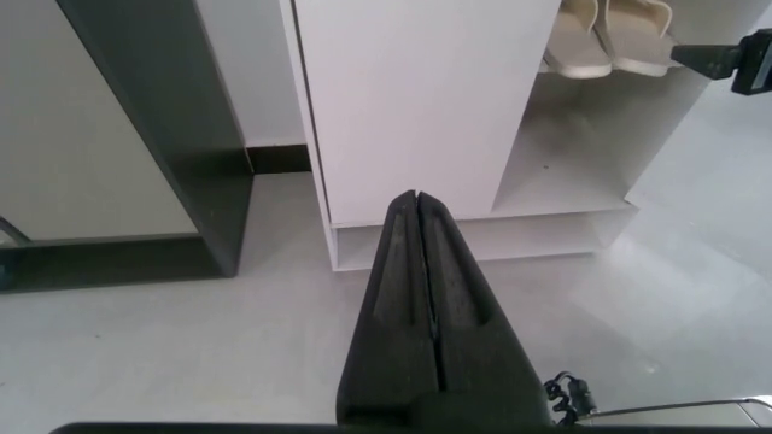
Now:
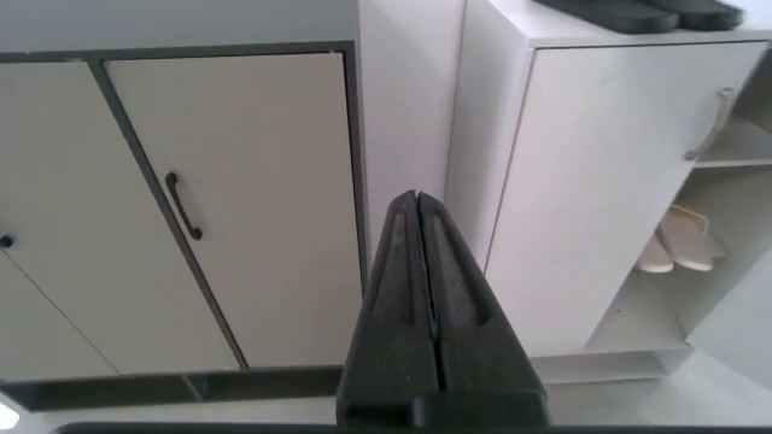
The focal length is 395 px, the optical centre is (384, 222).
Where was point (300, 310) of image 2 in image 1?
[43, 135]
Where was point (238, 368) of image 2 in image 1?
[11, 241]
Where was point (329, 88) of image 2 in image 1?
out of view
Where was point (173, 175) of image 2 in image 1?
out of view
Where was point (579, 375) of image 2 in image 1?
[494, 250]
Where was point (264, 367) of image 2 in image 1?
[59, 239]
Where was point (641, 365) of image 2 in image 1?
[572, 238]
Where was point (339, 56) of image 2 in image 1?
out of view
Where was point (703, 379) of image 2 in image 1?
[645, 253]
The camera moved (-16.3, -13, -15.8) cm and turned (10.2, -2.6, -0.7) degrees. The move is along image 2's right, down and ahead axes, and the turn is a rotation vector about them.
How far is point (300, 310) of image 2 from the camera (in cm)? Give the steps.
In image 1: (43, 135)
Lens distortion: small
With the camera's turn undone = (43, 135) rotated by (-10.2, 2.6, 0.7) degrees = (81, 205)
Parallax in x = 81 - 300 = -219 px
Pixels from centre = 81 - 384 = -303 px
Depth = (focal length · move right - pixels from centre · move ahead) / parallax = (395 · (-16.3) - (-303) · (-15.8)) / (-219) = (-6438.5 - 4787.4) / (-219) = -11225.9 / (-219) = 51.3 cm
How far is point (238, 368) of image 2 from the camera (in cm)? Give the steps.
In image 1: (11, 241)
Lens distortion: small
With the camera's turn undone = (11, 241) rotated by (-10.2, 2.6, 0.7) degrees = (35, 306)
Parallax in x = 35 - 238 = -203 px
Pixels from centre = 35 - 384 = -349 px
Depth = (focal length · move right - pixels from centre · move ahead) / parallax = (395 · (-16.3) - (-349) · (-15.8)) / (-203) = (-6438.5 - 5514.2) / (-203) = -11952.7 / (-203) = 58.9 cm
